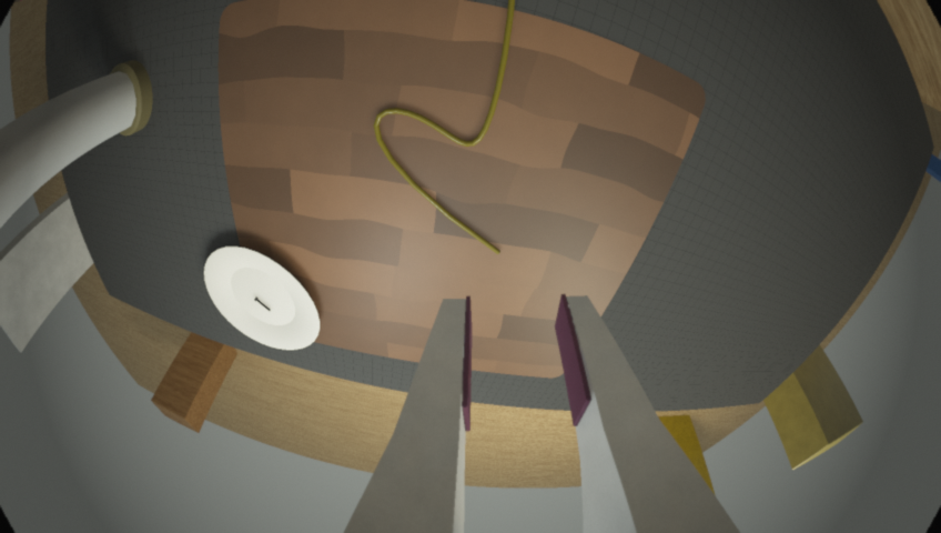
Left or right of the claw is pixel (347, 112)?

left

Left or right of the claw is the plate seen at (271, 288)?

left

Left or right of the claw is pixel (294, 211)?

left

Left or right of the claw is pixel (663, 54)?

right

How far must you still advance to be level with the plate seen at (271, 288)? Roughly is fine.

~19 centimeters

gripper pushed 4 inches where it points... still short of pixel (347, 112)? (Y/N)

Y

